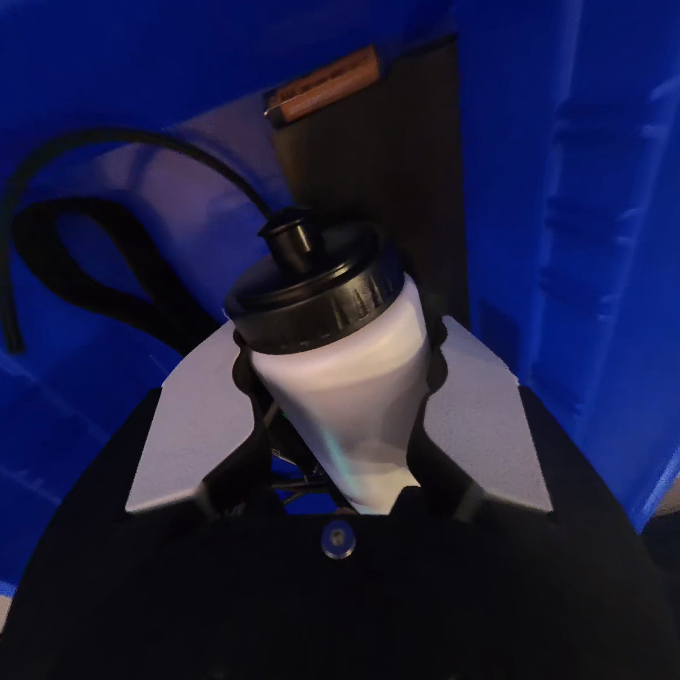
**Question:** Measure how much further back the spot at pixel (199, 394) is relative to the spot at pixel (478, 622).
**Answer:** 4.3 centimetres.

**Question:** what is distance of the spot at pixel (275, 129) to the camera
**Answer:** 11.1 centimetres.

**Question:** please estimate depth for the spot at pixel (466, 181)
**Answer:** 12.4 centimetres.

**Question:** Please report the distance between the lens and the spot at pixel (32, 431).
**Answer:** 10.6 centimetres.

